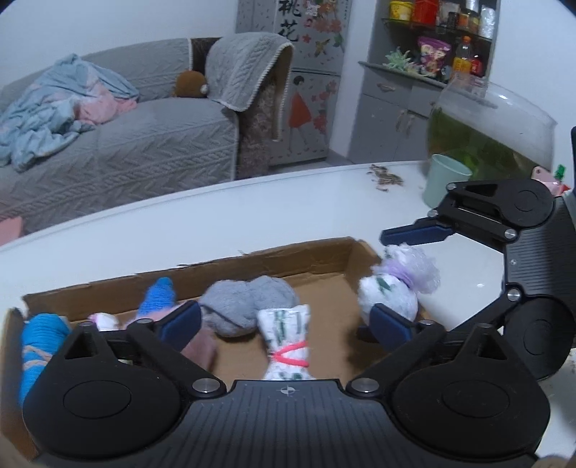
> Relative to the camera, is point 250,221 farther off than point 448,313? (Y/N)
Y
> Which of these is closer to the viewer: point 80,205 or point 250,235?
point 250,235
> Point 167,66 — depth in millimetres? Roughly is fine. Number only.
1106
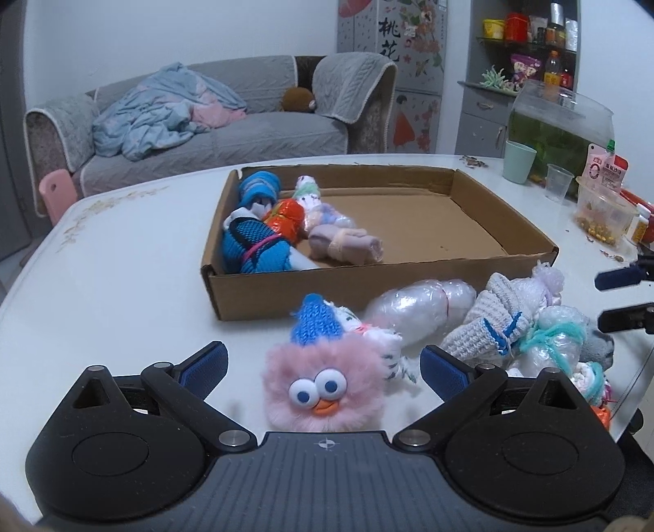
> Relative to the camera, is point 174,501 farther off than point 454,346? (Y/N)
N
> Which of these is closer to the viewer: point 552,315 or point 228,94?
point 552,315
> Point 535,444 — depth in millimetres? Roughly is fine. Number only.
46
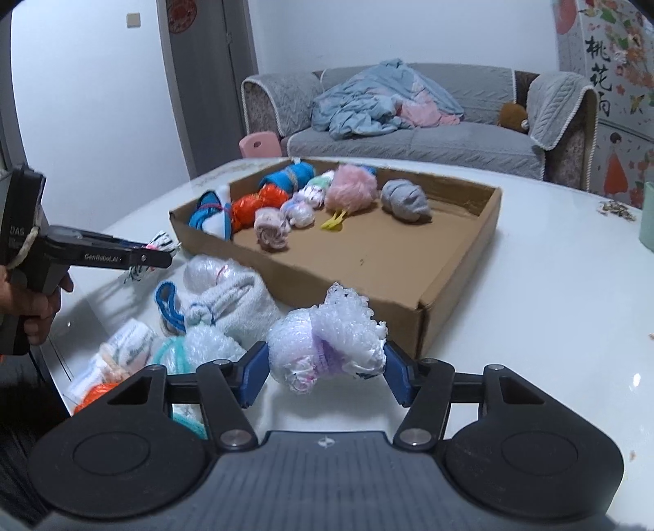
> Relative to the camera, is point 342,41 farther off than point 456,386? (Y/N)
Y
> Which of these is closer to the viewer: point 334,267 or point 385,369?
point 385,369
> Point 252,255 — depth in millimetres? Roughly is fine. Number only.
229
